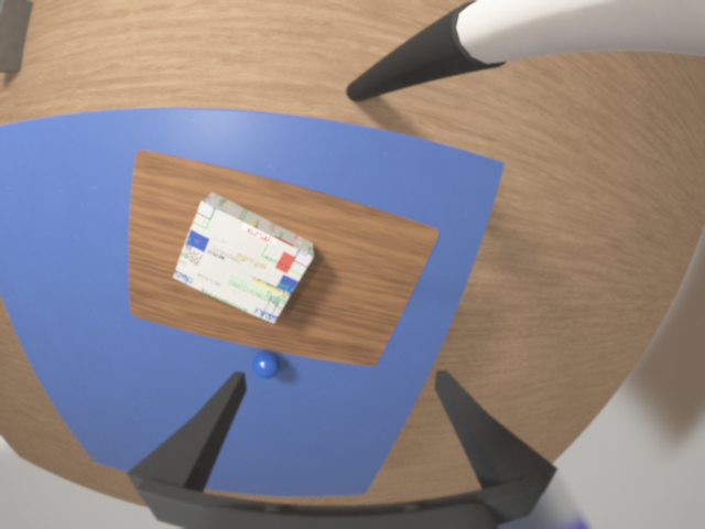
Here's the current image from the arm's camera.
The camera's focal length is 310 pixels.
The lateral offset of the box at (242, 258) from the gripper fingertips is 109 millimeters left.
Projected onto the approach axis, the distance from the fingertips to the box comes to 205 millimeters.
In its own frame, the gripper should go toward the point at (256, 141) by 94 millimeters left and 155 millimeters up.
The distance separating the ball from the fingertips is 312 millimeters.
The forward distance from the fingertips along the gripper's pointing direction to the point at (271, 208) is 239 millimeters.
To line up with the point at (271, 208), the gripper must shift left.
